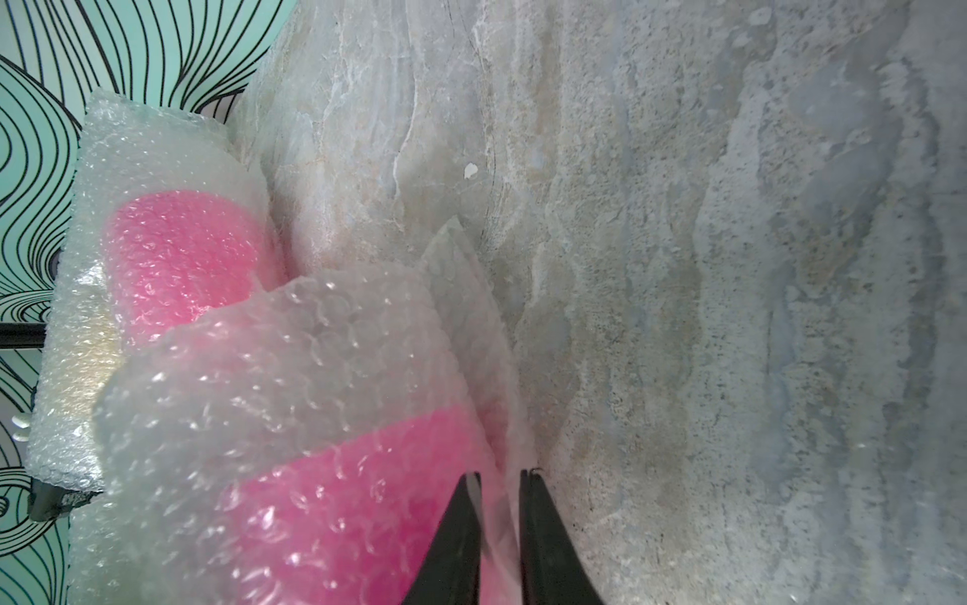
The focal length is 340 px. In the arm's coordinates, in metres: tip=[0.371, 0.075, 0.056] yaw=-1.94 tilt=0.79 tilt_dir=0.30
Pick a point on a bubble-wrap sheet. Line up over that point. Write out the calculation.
Bubble-wrap sheet: at (149, 149)
Going straight down, the gripper lands at: (559, 449)
Offset right in the picture ≈ -0.262 m
Offset up in the picture ≈ 0.160 m
Picture right, in the arm's axes = (cos(yaw), sin(yaw)) = (cos(-1.94), sin(-1.94)) = (-0.361, -0.933)
Picture up, in the arm's axes = (-sin(yaw), cos(yaw)) = (0.933, -0.361)
Move = offset right * picture right + offset up * picture up = -0.262 * (-0.361, -0.933) + 0.160 * (0.933, -0.361) = (0.244, 0.187) m
Goal = tip + move = (0.371, 0.075) + (0.244, 0.187) = (0.615, 0.262) m
Distance to move = sqrt(0.244^2 + 0.187^2) = 0.307 m
Lined up before the move (within 0.02 m)? 0.307 >= 0.02, so no
